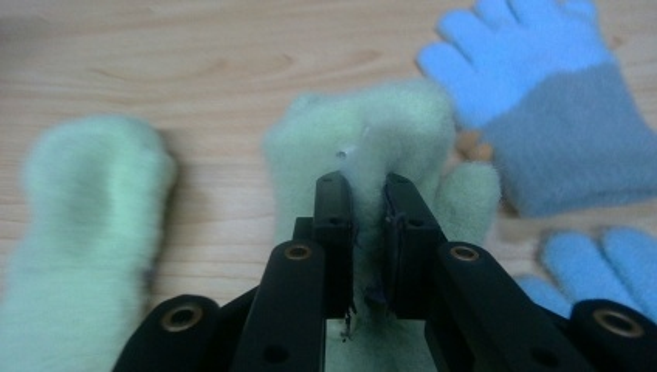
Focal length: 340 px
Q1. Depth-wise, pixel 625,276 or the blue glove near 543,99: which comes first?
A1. Pixel 625,276.

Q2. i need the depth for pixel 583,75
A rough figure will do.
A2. 14 centimeters.

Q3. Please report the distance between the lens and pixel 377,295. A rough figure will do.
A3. 8 centimeters.

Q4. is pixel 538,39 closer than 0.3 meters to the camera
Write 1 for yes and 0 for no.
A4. 1

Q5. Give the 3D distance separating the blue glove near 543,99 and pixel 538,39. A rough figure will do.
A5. 4 centimeters.

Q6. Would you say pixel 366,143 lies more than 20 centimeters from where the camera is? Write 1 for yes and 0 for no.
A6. 0

